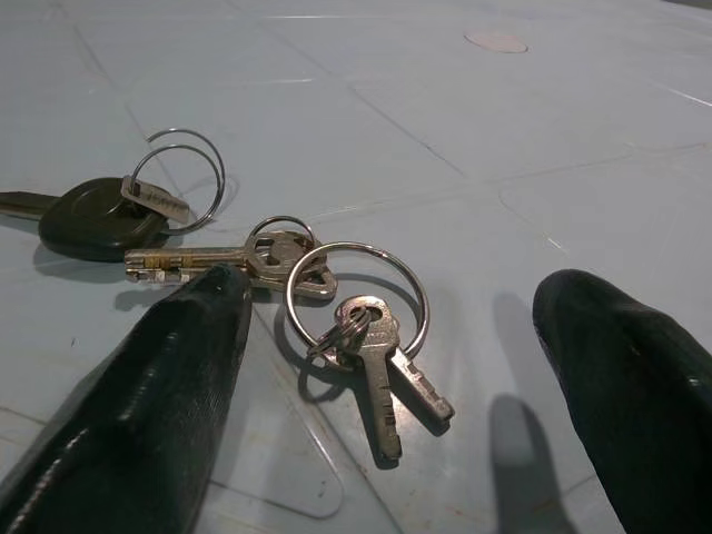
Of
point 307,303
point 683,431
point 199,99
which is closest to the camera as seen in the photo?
point 683,431

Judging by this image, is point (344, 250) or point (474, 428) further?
point (344, 250)

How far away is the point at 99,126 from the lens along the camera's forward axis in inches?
6.71

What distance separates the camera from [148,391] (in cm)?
6.0

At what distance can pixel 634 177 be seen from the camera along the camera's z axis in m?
0.195

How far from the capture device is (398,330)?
120 mm

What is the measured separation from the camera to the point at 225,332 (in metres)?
0.086

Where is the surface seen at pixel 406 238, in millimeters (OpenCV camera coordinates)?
(17, -7, 144)

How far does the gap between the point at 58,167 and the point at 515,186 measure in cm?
16.3

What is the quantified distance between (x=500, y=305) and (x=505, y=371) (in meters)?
0.022

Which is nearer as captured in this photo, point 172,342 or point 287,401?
point 172,342

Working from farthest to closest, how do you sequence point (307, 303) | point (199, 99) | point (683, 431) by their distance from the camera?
point (199, 99) → point (307, 303) → point (683, 431)

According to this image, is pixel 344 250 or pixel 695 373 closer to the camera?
pixel 695 373

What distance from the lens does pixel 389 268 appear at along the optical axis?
0.134m

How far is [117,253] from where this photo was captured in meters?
0.120

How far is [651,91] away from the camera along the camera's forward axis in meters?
0.287

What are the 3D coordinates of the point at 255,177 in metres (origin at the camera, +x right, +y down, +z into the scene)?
(-0.034, -0.029, 0.159)

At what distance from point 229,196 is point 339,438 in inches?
3.46

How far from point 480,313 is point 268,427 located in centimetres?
6.4

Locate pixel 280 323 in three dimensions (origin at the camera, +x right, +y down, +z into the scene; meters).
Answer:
(-0.018, 0.016, 0.116)

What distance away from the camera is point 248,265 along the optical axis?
11.8 centimetres

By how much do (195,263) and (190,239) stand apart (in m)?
0.020

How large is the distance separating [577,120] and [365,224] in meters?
0.156
